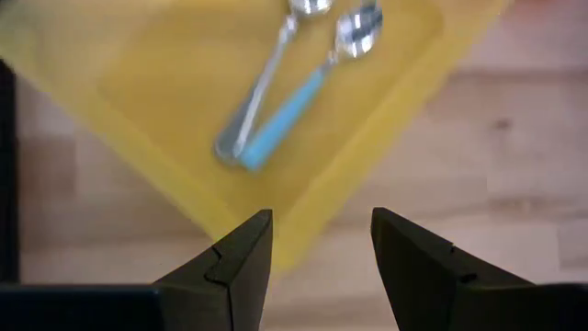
In gripper-forward terms, how far away is the pale blue handle from the tips? Roughly is fine.
Answer:
Looking down the gripper's axis, the fingertips are behind the pale blue handle by 0.12 m.
What direction, left or right, puts the gripper in line with the metal spoon seen at (360, 23)?
Answer:
Relative to the end effector, the metal spoon seen at (360, 23) falls on the right.
what correction lines the end effector up with the pale blue handle? horizontal and vertical
Roughly is fine.
Answer:
In the plane normal to the approach direction, the tool must move to align with the pale blue handle by 0.03 m to the left and 0.01 m up.
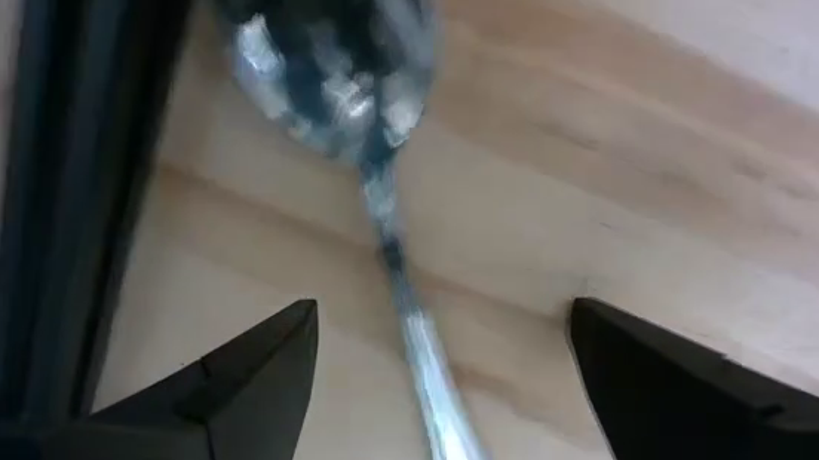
What direction, left or right, puts the gripper in line with the silver spoon?
Answer:
Relative to the end effector, the silver spoon falls on the left.
